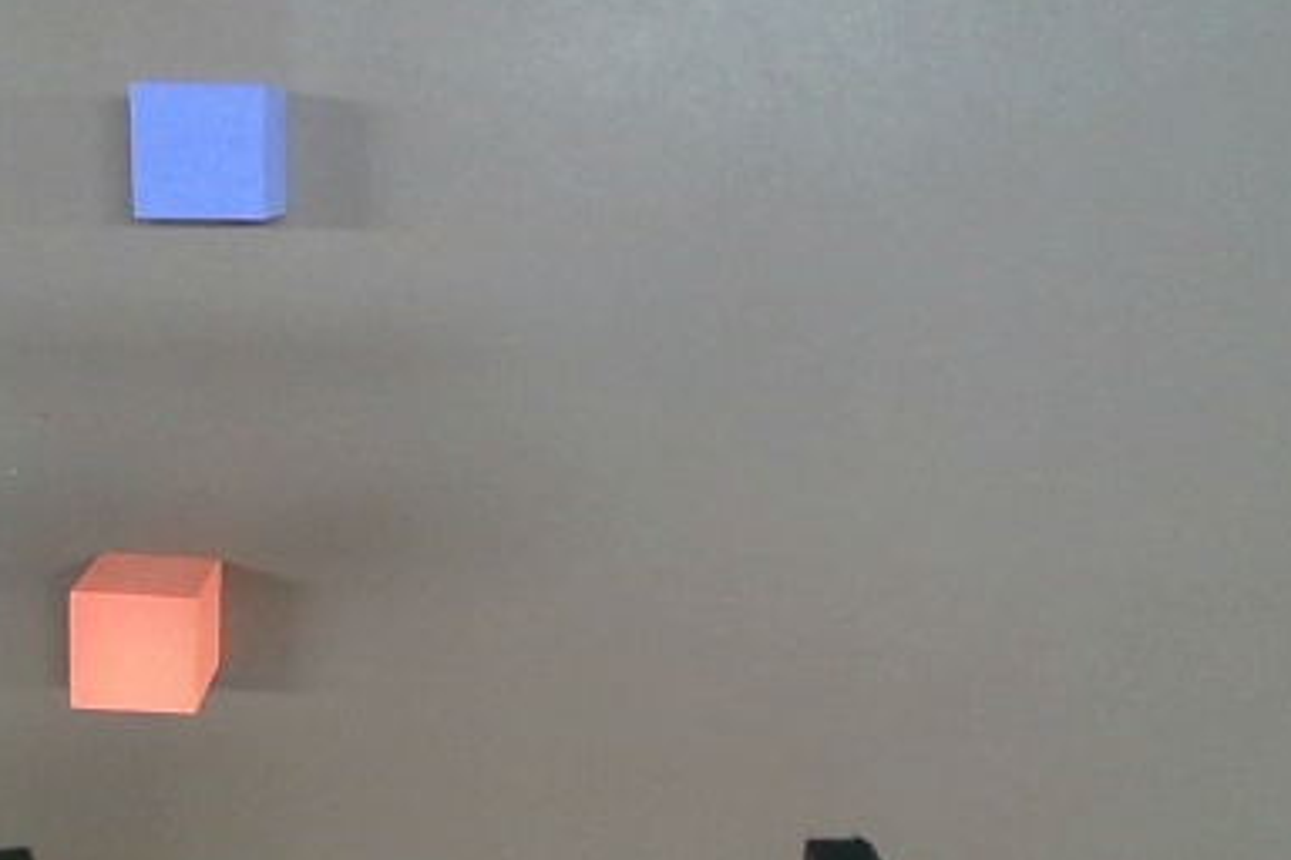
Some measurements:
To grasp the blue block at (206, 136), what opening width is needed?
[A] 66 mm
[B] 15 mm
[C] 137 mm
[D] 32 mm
A

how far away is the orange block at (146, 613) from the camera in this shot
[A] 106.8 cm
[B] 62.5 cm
B

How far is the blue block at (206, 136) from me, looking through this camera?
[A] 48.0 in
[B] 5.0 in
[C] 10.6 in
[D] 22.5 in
D

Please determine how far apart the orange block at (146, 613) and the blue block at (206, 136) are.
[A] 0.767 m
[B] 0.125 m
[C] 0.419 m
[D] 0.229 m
D

